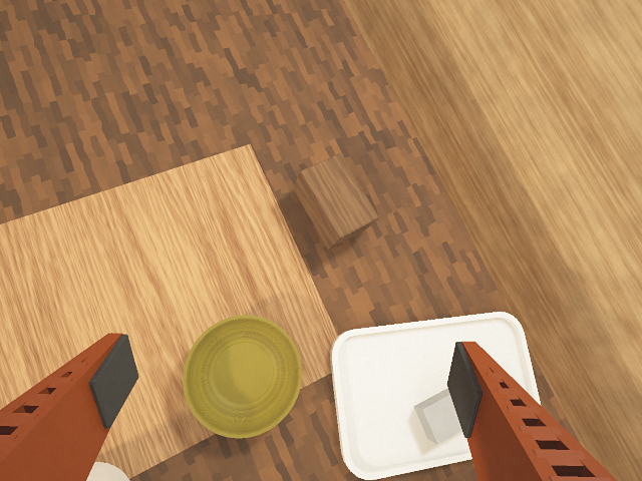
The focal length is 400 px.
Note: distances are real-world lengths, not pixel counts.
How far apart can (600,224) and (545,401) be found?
0.259 meters

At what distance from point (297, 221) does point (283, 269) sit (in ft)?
0.188

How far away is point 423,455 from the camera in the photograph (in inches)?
16.45

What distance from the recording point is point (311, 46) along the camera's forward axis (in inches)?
20.55

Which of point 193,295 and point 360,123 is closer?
point 193,295

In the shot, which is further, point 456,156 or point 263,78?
point 456,156

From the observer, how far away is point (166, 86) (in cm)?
46.8

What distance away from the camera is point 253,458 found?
38.9 centimetres

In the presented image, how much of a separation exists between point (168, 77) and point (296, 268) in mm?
271

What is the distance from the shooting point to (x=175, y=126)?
458 millimetres

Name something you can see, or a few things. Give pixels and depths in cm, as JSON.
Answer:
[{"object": "bowl", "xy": [242, 376], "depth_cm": 40.1}, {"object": "block", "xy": [334, 200], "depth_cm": 41.7}, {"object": "tray", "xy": [407, 378], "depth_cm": 43.5}]

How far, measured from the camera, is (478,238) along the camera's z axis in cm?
80.0

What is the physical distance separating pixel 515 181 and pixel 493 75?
17.3 centimetres

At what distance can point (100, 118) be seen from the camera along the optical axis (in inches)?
17.44

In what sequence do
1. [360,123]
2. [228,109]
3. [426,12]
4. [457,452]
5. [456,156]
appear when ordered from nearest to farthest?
[457,452]
[228,109]
[360,123]
[426,12]
[456,156]

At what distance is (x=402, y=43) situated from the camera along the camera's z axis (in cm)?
78.4

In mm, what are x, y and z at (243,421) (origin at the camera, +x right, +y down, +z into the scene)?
(-74, 172, 380)

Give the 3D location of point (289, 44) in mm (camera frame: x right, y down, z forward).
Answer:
(-41, -253, 516)
